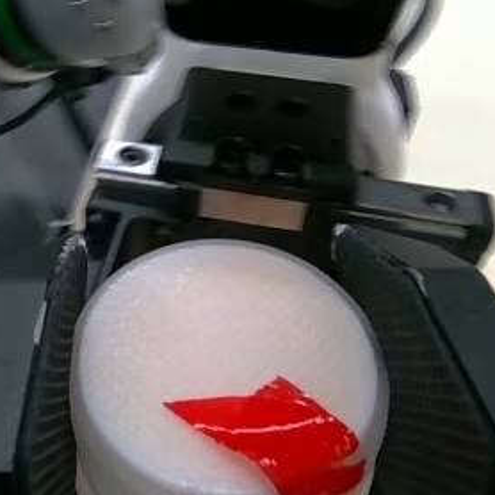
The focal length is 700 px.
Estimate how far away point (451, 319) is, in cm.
6.9
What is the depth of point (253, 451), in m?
0.069
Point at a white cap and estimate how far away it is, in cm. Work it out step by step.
Position in the image: (207, 317)
Edge pixels: (73, 420), (383, 420)
Size in pixels = 383 - 73 = 310 px
Physical size ~ 3.3 cm
Distance = focal length * physical size / size in pixels = 700 * 3.3 / 310 = 7.5 cm
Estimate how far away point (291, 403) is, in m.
0.074
